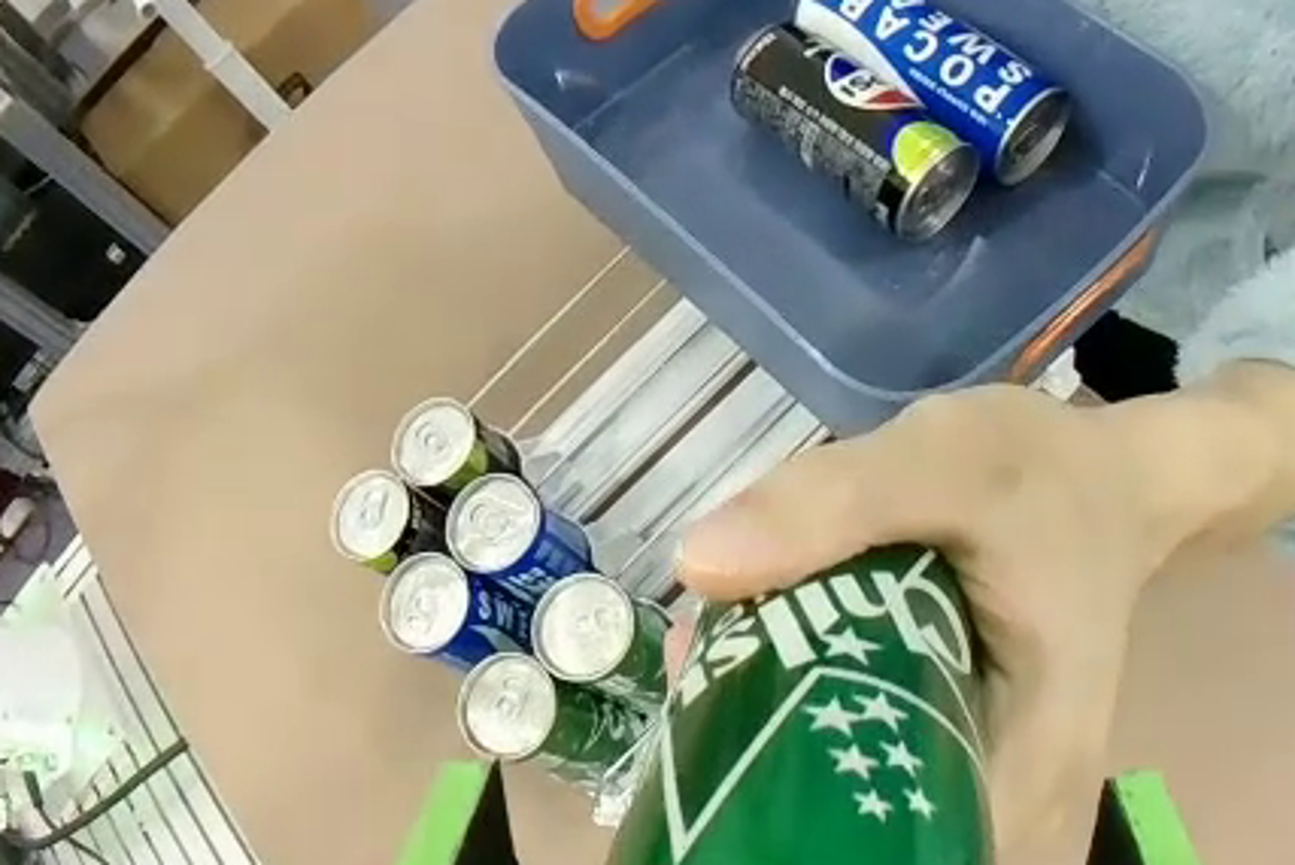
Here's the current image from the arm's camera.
If this photo were printed on clear film and viewed from the front, would the blue Pocari Sweat can seen at (450, 614) be on the right or left of the black can seen at (853, 125)?

left

If the camera were pointing due south, would the blue Pocari Sweat can seen at (450, 614) be east or west of the black can seen at (853, 125)?

east

If you rotated this photo by 180 degrees, would the black can seen at (853, 125) be the higher of the two, compared with the blue Pocari Sweat can seen at (450, 614)?

no

